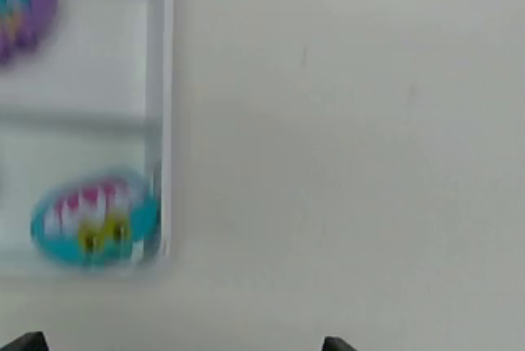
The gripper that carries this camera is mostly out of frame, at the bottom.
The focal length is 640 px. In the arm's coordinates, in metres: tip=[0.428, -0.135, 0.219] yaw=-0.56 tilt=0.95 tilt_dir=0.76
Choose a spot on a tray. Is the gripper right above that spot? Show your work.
Tray: pixel (80, 110)
Spot straight below the gripper: (71, 310)
Gap right in the image ≈ 0.001 m
Gap up in the image ≈ 0.107 m
Image right, in the arm's axes = (cos(yaw), sin(yaw)) = (cos(-0.56), sin(-0.56)) = (0.847, -0.531)
Image up, in the arm's axes = (-sin(yaw), cos(yaw)) = (0.531, 0.847)
Move = gap right × image right + gap up × image up = 0.001 × (0.847, -0.531) + 0.107 × (0.531, 0.847) = (0.058, 0.090) m
New position = tip + move = (0.428, -0.135) + (0.058, 0.090) = (0.486, -0.045) m
Length of the move = √(0.058² + 0.090²) = 0.107 m
Lined up (within 0.02 m)? 0.107 ≥ 0.02, so no
